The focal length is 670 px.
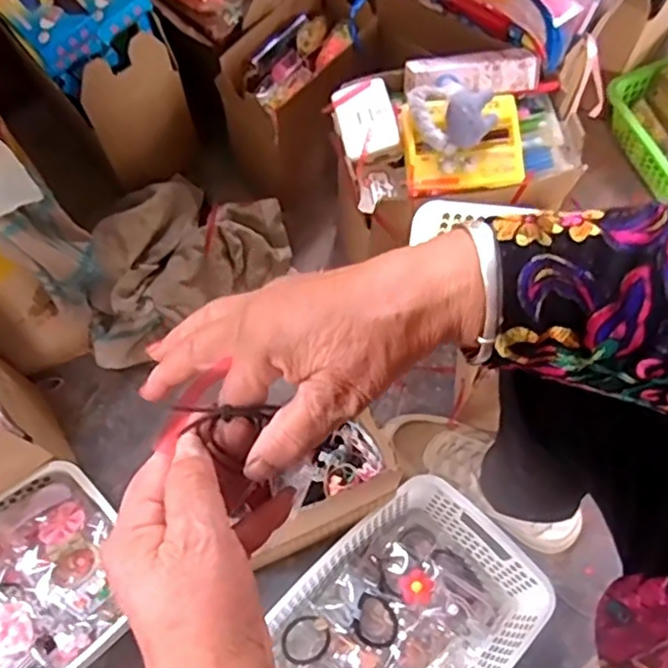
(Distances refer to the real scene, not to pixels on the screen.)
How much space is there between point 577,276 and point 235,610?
0.191m

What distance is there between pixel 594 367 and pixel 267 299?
0.148 meters

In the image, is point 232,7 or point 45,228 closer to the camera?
point 45,228

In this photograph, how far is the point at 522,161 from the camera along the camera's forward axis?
703 mm

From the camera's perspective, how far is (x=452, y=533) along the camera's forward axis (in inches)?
29.18

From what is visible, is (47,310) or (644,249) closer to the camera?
(644,249)

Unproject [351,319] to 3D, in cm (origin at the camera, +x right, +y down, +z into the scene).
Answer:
(0.7, -0.5, 27.7)

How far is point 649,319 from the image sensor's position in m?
0.287

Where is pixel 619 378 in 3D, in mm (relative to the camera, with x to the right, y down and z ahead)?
(128, 21, 305)

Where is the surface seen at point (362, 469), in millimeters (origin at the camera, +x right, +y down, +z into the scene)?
(30, 143, 693)

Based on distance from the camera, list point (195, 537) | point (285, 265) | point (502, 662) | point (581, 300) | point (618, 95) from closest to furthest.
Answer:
point (195, 537)
point (581, 300)
point (502, 662)
point (285, 265)
point (618, 95)

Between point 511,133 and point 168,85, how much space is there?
17.16 inches

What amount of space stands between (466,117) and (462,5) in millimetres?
191

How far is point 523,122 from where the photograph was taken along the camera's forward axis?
0.735 m

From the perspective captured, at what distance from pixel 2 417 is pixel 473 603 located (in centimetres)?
51.4

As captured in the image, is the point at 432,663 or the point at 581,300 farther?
the point at 432,663

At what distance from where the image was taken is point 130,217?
2.775ft

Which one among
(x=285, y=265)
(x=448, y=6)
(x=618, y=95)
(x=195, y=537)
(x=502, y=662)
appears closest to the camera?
(x=195, y=537)

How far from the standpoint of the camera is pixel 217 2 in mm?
827

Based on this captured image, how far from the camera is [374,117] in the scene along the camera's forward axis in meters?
0.742

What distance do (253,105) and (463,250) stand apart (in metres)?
0.620

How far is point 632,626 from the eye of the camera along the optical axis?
374 mm

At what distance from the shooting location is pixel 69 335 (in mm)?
806
